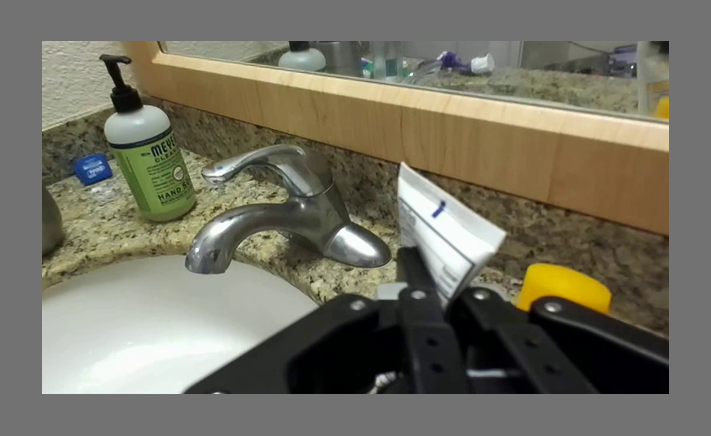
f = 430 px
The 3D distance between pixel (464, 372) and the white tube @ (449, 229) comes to 6 cm.
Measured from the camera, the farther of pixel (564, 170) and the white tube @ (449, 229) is pixel (564, 170).
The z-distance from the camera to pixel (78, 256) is 47 cm.
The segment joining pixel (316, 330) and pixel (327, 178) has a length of 31 cm.
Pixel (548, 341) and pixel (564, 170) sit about 23 cm from each other.
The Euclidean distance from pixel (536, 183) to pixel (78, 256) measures 46 cm.
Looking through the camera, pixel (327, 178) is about 41 cm away.
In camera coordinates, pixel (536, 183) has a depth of 32 cm.
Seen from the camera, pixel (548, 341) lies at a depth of 10 cm.
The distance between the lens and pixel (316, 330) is 11 cm.
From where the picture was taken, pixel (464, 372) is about 9 cm away.
